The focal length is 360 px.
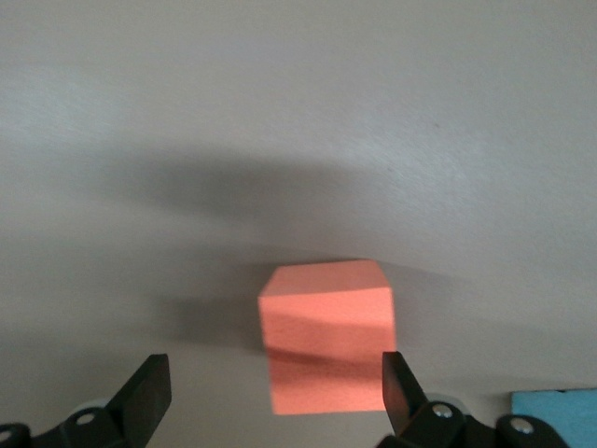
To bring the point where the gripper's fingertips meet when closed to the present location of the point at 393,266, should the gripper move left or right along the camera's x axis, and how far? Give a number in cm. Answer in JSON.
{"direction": "right", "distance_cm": 6.6}

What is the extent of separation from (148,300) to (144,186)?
73mm

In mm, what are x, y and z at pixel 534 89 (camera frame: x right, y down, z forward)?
(130, -76, 198)

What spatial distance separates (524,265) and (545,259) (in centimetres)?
1.2

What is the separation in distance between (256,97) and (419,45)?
9.6 cm

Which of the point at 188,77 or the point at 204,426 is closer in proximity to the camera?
the point at 188,77

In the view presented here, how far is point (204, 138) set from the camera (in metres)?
0.216

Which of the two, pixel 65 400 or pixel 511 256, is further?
pixel 65 400

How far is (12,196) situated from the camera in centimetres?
22.9

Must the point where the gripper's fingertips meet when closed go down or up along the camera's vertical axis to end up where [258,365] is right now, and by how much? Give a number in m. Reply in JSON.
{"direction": "down", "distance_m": 0.030}

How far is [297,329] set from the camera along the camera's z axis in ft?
0.535

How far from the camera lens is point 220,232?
8.76 inches

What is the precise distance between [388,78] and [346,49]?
29 mm

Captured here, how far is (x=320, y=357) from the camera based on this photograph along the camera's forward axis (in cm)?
16.4

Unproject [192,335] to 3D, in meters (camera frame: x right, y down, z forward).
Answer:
(-0.070, 0.071, 0.233)

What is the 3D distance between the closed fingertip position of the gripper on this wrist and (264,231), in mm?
81

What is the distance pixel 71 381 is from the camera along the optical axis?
24.4 centimetres

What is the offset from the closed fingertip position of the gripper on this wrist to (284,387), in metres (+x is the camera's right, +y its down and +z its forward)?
(0.004, 0.016, 0.003)

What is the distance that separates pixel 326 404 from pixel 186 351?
110 mm

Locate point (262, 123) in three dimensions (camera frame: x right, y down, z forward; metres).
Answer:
(-0.022, -0.060, 0.212)

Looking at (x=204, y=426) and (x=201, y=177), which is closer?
(x=201, y=177)

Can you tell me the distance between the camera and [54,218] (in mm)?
229

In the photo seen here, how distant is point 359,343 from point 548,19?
0.653ft

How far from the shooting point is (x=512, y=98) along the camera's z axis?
20.0 centimetres

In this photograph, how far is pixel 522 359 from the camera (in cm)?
21.7
